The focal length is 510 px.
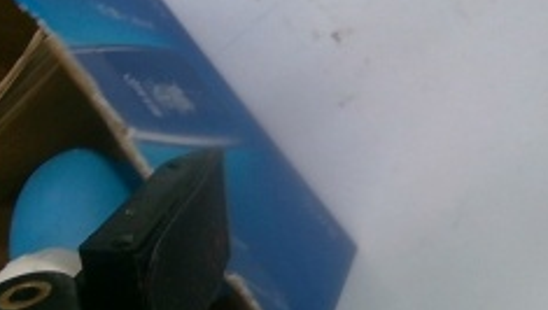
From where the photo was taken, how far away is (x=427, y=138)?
329 millimetres

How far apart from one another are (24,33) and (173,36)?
0.344 feet

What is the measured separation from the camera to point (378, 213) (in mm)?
342

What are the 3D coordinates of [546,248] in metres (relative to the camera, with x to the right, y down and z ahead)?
(0.185, 0.064, 0.322)

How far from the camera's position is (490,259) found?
33.1 centimetres

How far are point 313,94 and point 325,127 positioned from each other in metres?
0.023

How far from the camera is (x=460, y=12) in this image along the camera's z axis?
1.043 ft

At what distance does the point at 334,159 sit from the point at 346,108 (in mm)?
36

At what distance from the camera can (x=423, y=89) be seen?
32.6cm

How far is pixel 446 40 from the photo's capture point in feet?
1.053

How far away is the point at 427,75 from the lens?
0.325 metres

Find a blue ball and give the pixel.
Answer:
[64,201]

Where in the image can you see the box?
(204, 136)

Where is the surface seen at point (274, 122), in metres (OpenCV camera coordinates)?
(0.001, -0.022, 0.347)

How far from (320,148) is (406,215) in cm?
7.5

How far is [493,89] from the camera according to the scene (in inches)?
12.62
